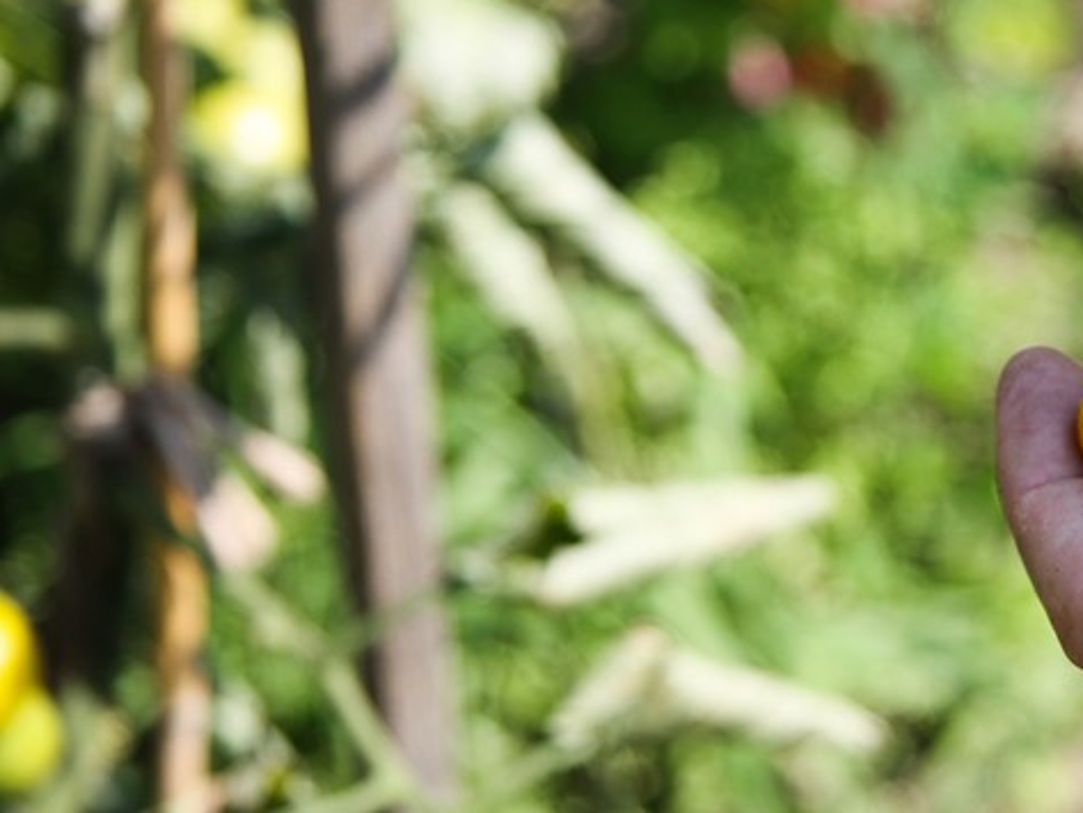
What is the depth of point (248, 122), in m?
0.83
